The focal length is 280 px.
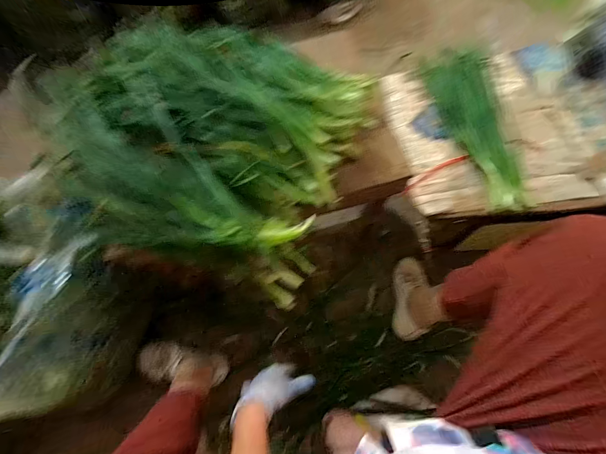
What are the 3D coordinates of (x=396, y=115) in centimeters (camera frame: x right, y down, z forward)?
(24.2, -29.0, 71.4)

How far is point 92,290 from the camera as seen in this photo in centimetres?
57.6

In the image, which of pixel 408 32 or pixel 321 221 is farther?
pixel 408 32

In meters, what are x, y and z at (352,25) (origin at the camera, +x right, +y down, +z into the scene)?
(0.219, -0.890, 1.218)

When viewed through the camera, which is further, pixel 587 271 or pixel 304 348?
pixel 304 348

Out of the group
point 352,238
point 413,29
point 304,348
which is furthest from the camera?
point 413,29

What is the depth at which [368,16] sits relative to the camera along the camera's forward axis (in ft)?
3.88

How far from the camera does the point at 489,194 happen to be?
0.59 meters

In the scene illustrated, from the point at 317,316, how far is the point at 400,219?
15.97 inches

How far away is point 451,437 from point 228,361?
1.995ft

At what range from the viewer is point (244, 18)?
44.32 inches

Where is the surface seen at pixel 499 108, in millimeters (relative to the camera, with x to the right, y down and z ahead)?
(508, -306, 712)

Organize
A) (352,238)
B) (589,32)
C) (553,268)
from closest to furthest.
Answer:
(589,32) → (553,268) → (352,238)

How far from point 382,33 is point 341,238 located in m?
0.97

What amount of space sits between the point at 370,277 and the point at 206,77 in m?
0.66

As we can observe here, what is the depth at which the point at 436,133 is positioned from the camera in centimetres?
68.6

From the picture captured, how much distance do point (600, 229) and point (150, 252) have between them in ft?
2.90

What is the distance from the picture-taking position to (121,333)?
0.65 m

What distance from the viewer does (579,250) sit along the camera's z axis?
37.9 cm

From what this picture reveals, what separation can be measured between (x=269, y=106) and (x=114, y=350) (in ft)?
2.09

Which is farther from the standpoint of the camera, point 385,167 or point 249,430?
point 385,167

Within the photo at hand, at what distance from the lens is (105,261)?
609mm

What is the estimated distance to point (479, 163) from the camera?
0.61 metres
